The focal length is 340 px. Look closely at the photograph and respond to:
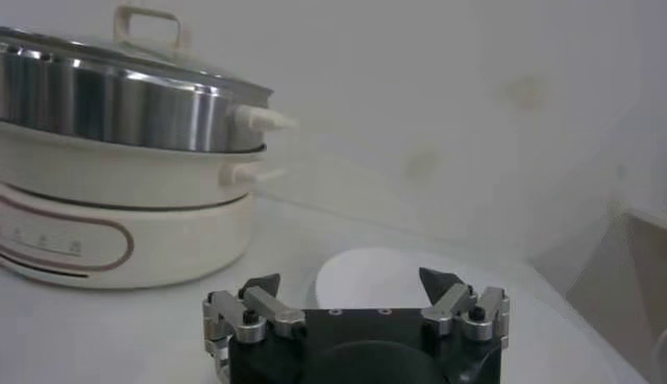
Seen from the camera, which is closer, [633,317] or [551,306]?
[551,306]

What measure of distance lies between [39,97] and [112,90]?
2.11 inches

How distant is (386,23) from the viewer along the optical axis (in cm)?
64.5

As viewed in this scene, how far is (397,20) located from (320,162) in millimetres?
308

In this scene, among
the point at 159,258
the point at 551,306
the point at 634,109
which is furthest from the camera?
the point at 634,109

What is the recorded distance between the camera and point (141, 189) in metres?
0.31

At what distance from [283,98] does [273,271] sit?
39.9cm

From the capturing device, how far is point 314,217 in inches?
26.99

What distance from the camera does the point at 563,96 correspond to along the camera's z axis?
0.63 m

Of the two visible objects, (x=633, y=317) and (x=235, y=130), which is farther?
(x=633, y=317)

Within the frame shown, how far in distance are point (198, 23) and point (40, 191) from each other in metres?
0.54

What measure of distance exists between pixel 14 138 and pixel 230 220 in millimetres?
199

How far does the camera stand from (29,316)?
290 mm

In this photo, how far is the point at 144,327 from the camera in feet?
1.00

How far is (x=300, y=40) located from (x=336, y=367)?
2.214ft

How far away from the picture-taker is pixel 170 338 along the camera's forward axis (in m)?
0.30

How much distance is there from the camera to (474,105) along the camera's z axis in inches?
25.70

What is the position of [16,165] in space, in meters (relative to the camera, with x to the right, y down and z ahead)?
(-0.272, -0.028, 0.289)

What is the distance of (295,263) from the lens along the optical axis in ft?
1.58

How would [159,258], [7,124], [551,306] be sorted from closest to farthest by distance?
[7,124]
[159,258]
[551,306]

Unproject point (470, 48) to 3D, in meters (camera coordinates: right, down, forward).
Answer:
(0.249, -0.278, 0.633)

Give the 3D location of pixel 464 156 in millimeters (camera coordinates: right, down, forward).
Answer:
(252, -83, 674)

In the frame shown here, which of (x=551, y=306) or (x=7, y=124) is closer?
(x=7, y=124)
